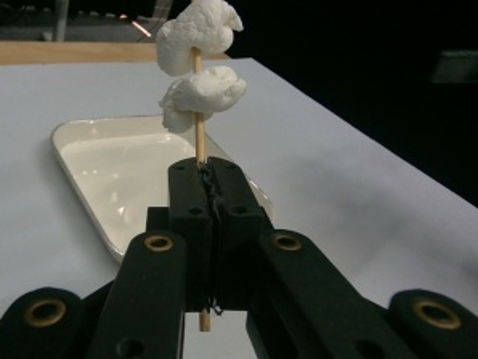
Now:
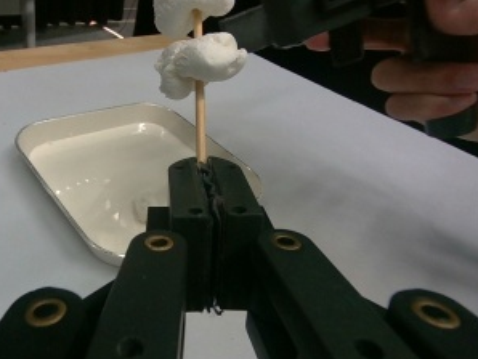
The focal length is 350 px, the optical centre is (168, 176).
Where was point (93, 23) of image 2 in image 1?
[123, 16]
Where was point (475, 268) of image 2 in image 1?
hidden
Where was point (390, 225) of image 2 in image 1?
[389, 266]
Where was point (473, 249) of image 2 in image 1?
[466, 301]
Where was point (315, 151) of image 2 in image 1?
[327, 183]
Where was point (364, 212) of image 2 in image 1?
[367, 250]
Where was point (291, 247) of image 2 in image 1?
on the gripper
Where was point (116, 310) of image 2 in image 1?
on the gripper
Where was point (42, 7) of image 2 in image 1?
out of view
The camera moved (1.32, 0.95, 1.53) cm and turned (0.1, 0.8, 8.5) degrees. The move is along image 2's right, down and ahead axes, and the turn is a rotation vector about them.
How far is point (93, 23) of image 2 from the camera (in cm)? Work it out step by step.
In image 1: (123, 16)
Lens distortion: small
Without the rotation = (123, 16) rotated by (-0.1, -0.8, -8.5) degrees = (95, 25)
Shift in x = 95 - 93 = 2 px, too small to triangulate
Depth by eye ~ 230.0 cm
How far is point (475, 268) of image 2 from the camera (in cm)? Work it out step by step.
In image 1: hidden, so can't triangulate
Depth by eye ~ 27.6 cm
